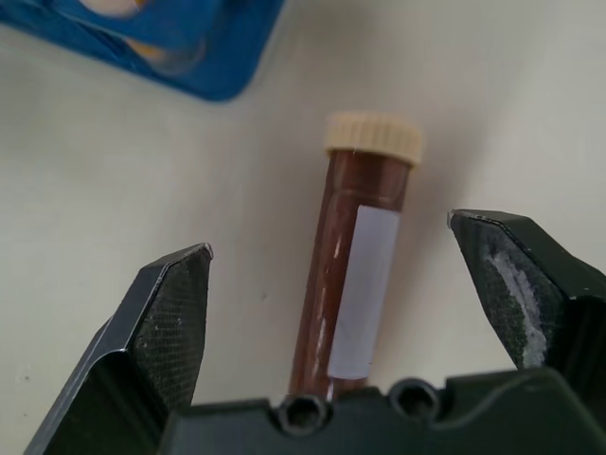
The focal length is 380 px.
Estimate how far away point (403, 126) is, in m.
0.127
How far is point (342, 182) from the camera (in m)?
0.129
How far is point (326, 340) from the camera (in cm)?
12.8
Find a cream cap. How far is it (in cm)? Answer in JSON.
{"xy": [375, 136], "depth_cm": 12.5}
